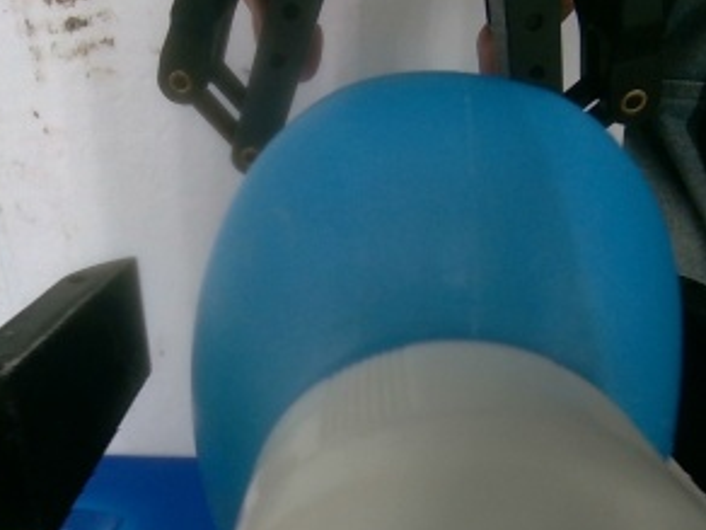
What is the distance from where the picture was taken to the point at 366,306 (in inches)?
2.54

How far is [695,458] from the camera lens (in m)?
0.081

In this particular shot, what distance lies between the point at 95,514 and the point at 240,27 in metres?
0.232

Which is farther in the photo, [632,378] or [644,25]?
[644,25]

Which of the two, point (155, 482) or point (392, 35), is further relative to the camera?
point (155, 482)

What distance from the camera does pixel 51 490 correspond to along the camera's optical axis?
0.235ft

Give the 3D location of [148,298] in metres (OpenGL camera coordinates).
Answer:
(-0.103, -0.017, -0.258)

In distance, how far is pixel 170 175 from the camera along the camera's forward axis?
0.240 meters

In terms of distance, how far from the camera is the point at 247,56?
0.226 m

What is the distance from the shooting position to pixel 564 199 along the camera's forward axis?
0.225ft

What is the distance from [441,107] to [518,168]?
0.013 m

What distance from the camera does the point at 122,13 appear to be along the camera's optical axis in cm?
22.0

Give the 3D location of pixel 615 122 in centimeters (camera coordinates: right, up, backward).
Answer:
(5.5, 3.0, -11.5)

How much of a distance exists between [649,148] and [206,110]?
0.333 m

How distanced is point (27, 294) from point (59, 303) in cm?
21.4

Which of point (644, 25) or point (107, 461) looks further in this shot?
point (107, 461)

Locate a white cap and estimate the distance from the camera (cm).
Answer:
[467,458], 4.6 cm

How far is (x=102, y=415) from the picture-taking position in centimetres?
8.5
